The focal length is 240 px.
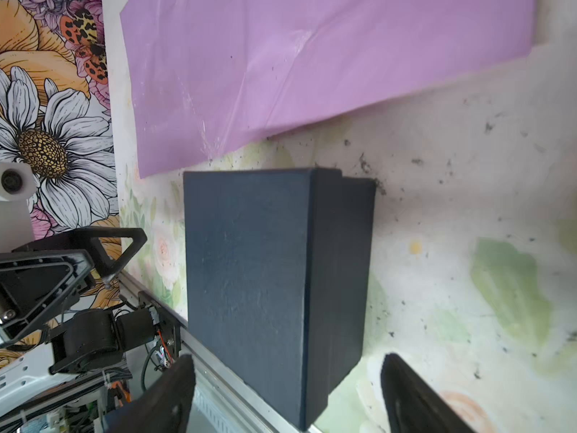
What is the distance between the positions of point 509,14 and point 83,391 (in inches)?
36.39

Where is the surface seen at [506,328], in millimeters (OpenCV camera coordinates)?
(114, 54, 123)

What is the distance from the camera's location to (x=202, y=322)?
0.622 ft

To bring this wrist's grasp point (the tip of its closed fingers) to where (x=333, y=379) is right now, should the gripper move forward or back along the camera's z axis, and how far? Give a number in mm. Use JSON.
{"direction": "forward", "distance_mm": 54}

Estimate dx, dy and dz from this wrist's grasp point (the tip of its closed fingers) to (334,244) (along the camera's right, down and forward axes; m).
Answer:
(0.025, -0.041, 0.036)

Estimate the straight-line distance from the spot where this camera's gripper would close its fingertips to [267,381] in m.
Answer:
0.059

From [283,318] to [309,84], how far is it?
6.51 inches

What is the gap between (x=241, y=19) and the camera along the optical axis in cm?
25.0

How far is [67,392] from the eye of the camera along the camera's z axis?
55.7 cm

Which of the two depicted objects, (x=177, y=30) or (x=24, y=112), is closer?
(x=177, y=30)

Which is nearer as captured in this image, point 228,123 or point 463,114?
point 463,114

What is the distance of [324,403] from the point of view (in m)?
0.134

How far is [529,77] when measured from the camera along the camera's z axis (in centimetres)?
11.5

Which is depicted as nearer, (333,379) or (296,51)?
(333,379)

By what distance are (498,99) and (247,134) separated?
192 mm

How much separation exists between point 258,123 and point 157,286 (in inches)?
15.76

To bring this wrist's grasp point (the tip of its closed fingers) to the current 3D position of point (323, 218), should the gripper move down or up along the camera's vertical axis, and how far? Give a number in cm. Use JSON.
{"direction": "up", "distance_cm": 5.4}

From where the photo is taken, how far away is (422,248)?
0.487 ft

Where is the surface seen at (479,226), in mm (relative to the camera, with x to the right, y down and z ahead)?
(102, 5, 129)

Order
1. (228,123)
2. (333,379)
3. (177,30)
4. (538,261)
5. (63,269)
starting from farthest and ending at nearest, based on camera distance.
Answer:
(177,30) → (228,123) → (63,269) → (333,379) → (538,261)

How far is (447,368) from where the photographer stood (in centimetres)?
14.2

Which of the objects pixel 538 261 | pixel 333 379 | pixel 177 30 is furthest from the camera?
pixel 177 30

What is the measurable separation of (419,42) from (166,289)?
18.94 inches

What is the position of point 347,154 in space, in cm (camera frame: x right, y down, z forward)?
(4.3, -4.2, 17.9)

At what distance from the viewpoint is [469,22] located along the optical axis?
0.423 ft

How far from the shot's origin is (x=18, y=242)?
9.08 inches

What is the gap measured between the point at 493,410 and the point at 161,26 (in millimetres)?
538
